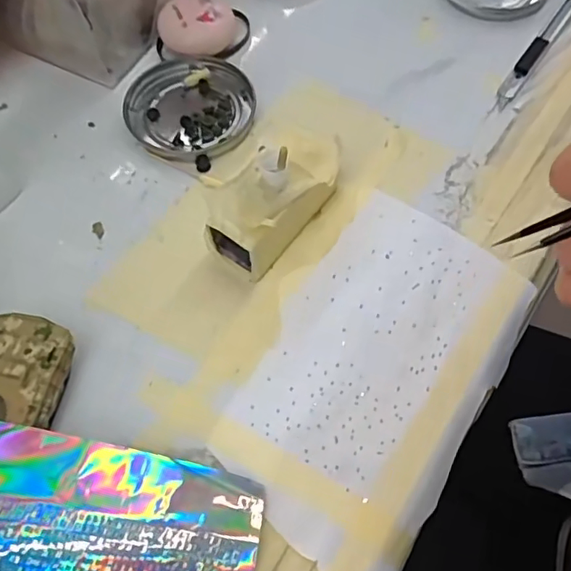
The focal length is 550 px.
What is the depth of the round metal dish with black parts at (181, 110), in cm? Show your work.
Endpoints: (122, 110), (256, 110)
Real size ≈ 8.4 cm
Size in pixels = 256 − 122 = 134 px
Distance = focal length × real size ÷ size in pixels = 550 × 8.4 ÷ 134 = 34.5 cm
